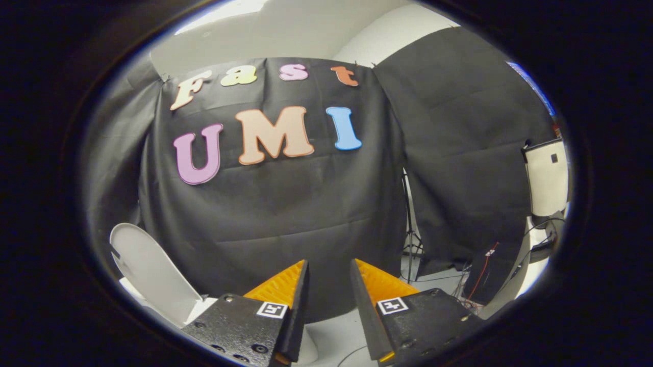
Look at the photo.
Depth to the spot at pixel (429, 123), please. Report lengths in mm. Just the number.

795

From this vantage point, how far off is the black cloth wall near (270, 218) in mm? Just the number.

678

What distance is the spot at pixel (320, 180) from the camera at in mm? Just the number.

772

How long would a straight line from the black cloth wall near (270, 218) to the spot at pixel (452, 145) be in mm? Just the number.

1042

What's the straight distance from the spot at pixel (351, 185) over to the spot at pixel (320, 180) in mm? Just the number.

159

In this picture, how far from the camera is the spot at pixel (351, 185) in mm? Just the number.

815

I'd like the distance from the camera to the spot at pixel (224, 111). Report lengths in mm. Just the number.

611

